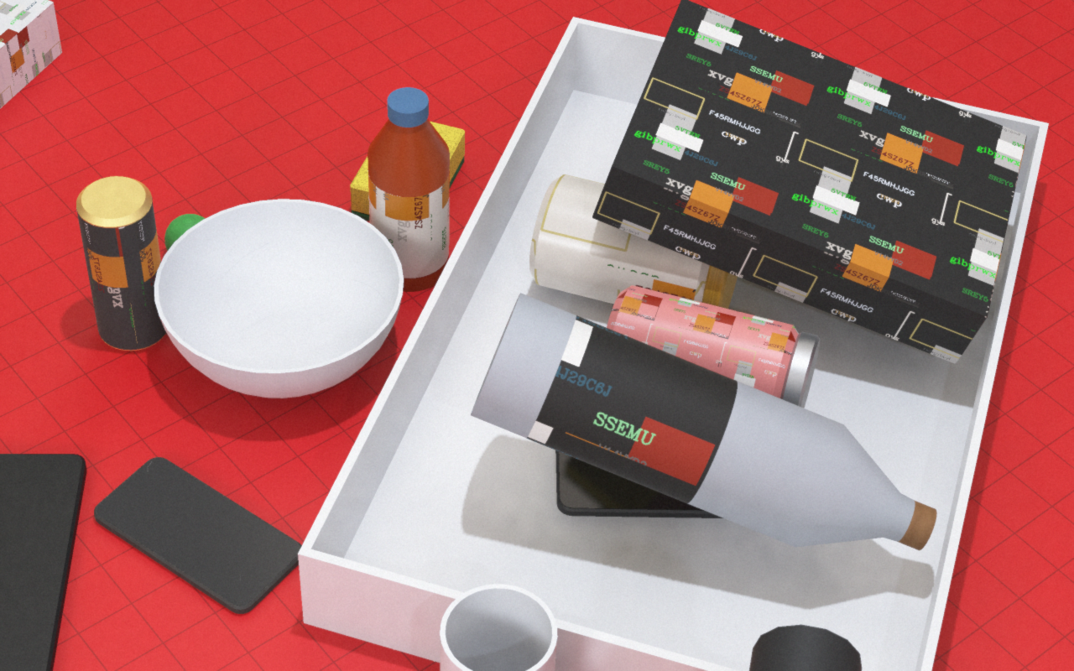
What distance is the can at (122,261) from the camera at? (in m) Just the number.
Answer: 1.39
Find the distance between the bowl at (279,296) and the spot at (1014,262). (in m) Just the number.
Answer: 0.56
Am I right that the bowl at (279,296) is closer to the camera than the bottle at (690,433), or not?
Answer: no
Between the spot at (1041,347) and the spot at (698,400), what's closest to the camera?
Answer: spot at (698,400)
